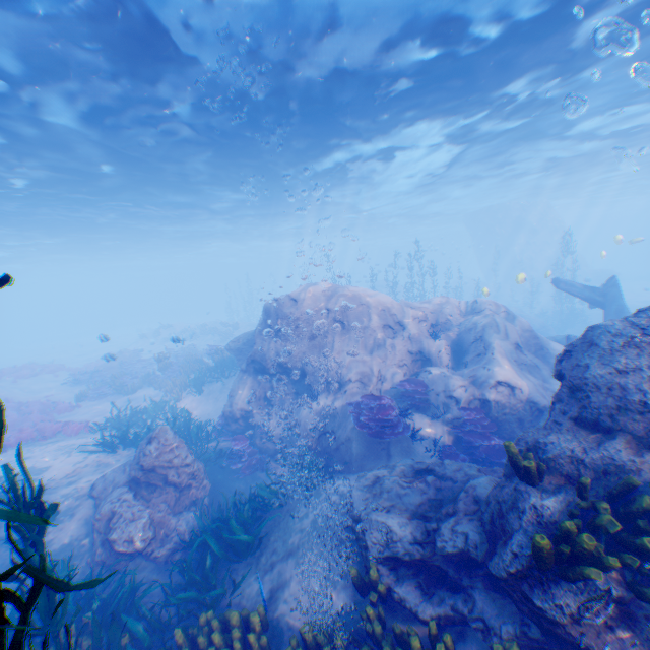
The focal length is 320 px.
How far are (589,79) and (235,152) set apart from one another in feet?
52.9

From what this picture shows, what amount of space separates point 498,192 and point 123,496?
4019 centimetres

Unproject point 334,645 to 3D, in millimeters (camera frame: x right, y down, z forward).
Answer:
(141, 4683, 4750)

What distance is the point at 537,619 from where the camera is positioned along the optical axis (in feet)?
12.6

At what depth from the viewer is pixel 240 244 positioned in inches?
2061

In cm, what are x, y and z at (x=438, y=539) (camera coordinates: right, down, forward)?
(174, 329, 498)

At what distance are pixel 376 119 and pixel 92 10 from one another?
10868 millimetres

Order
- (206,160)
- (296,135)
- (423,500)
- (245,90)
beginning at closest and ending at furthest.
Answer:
(423,500), (245,90), (296,135), (206,160)

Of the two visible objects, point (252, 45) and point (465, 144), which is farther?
point (465, 144)

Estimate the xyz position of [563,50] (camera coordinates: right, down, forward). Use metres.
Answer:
(8.36, -9.65, 11.41)

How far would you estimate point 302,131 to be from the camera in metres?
15.3

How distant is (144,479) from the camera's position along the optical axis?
916 cm

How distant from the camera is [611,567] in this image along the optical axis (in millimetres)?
3414

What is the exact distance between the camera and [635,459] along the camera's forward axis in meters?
4.39

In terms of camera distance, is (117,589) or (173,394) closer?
(117,589)

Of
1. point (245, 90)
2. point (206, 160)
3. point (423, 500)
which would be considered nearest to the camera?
point (423, 500)

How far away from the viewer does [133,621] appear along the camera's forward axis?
5566 millimetres

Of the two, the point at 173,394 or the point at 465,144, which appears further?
the point at 465,144

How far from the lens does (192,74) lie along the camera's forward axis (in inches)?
411

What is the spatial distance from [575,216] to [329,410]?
85.3m

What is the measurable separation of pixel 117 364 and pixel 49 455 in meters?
15.1

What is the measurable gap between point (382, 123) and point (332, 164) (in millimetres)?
5267

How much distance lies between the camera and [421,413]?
33.6 ft
